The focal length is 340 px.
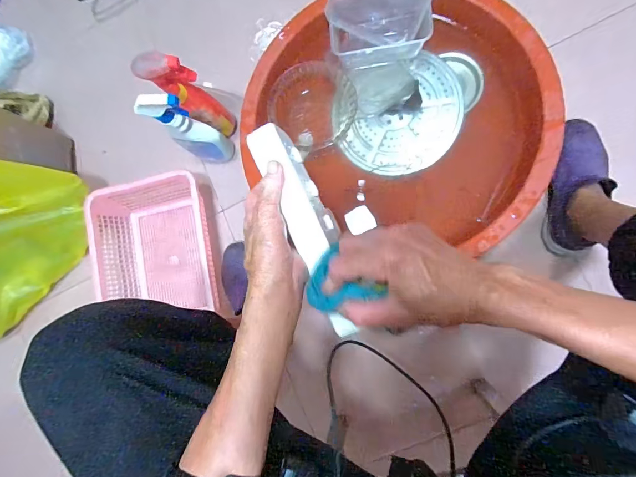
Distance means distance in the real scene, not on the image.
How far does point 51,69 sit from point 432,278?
1.163m

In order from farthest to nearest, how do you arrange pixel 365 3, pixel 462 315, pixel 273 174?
pixel 365 3 > pixel 273 174 > pixel 462 315

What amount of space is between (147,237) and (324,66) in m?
0.540

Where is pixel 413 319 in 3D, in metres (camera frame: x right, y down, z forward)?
(0.074, 0.063, 0.266)

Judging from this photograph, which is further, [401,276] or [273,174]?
[273,174]

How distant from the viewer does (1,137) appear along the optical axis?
2.410 ft

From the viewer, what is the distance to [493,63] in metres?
0.605

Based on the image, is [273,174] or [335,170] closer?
[273,174]

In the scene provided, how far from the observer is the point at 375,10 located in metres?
0.600

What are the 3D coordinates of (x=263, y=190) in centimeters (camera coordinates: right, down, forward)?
(-5.1, -4.5, 31.8)

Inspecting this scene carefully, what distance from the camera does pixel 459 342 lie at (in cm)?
64.5

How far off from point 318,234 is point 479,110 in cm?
47.5

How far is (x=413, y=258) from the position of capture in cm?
25.3

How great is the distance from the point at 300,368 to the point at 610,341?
58.8cm

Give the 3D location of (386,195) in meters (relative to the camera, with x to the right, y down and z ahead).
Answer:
(0.132, -0.084, 0.660)

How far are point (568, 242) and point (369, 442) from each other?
20.11 inches

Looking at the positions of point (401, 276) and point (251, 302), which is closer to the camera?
point (401, 276)

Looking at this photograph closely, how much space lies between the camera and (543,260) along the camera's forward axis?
2.051ft

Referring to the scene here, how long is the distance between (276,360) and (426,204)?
442mm

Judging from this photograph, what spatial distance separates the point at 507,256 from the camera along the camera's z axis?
0.672 metres

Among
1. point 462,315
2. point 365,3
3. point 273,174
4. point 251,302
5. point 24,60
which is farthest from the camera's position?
point 24,60

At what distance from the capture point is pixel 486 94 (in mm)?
617

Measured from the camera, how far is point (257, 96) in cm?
62.4
